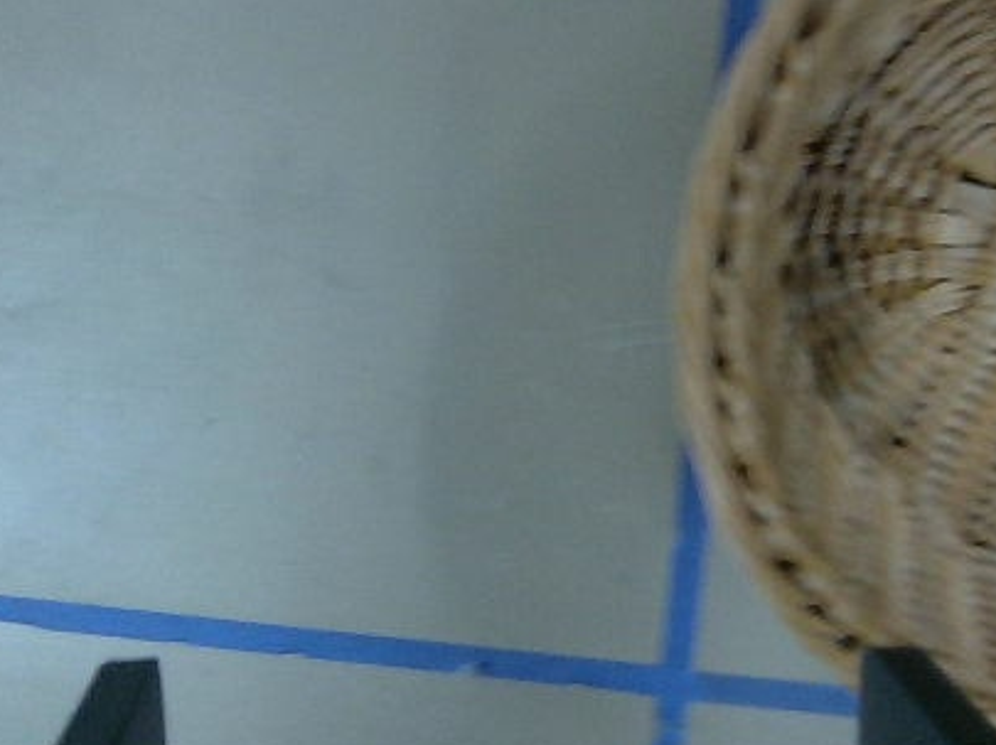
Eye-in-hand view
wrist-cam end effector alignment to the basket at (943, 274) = Right: 4.9 inches, up: 1.7 inches.
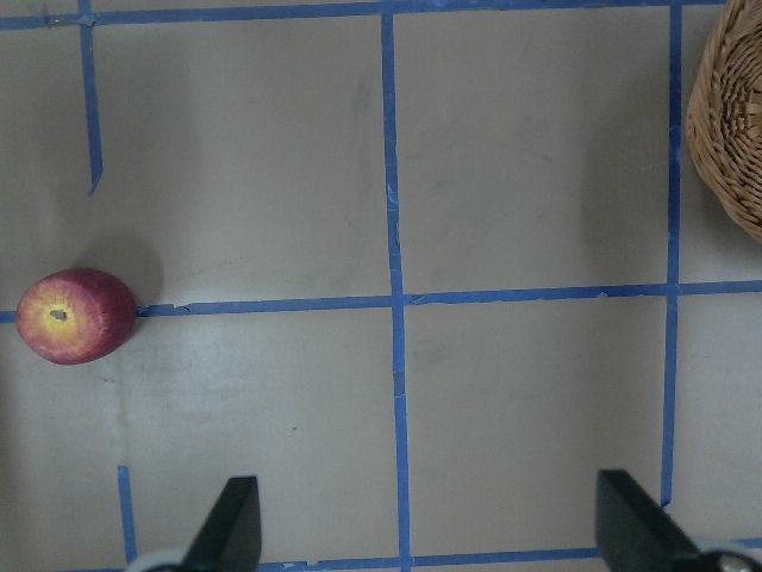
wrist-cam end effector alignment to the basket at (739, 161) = Right: 10.9 inches, up: 5.2 inches.
